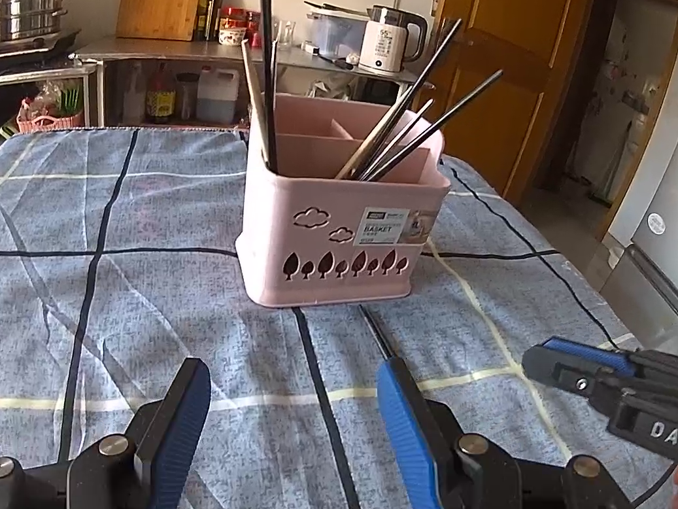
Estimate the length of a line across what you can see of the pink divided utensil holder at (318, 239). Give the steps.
True span ≈ 17.3 cm
Edge pixels: (331, 303), (357, 102)
Span in the image = √((357 - 331)² + (303 - 102)²) = 203 px
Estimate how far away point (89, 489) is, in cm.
6.1
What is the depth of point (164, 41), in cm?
127.9
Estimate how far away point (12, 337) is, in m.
0.23
